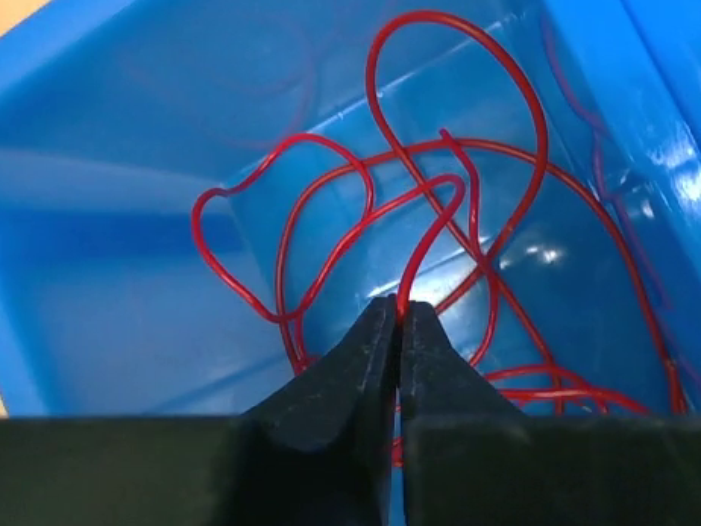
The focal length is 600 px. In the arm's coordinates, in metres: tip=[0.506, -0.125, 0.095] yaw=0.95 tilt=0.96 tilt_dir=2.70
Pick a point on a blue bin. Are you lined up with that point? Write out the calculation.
Blue bin: at (214, 43)
Where the gripper would land if lowered straight down: (453, 299)
Offset right in the image: about -0.040 m
Offset up in the image: about 0.064 m
Image right, in the arm's axes = (cos(yaw), sin(yaw)) = (cos(0.95), sin(0.95)) = (0.582, 0.813)
Image up, in the arm's axes = (-sin(yaw), cos(yaw)) = (-0.813, 0.582)
Move = offset right * image right + offset up * image up = -0.040 * (0.582, 0.813) + 0.064 * (-0.813, 0.582) = (-0.075, 0.005) m
Goal = tip + move = (0.506, -0.125) + (-0.075, 0.005) = (0.431, -0.120) m
Length of the move = sqrt((-0.075)^2 + 0.005^2) = 0.075 m
Lined up (within 0.02 m)? 0.075 >= 0.02, so no
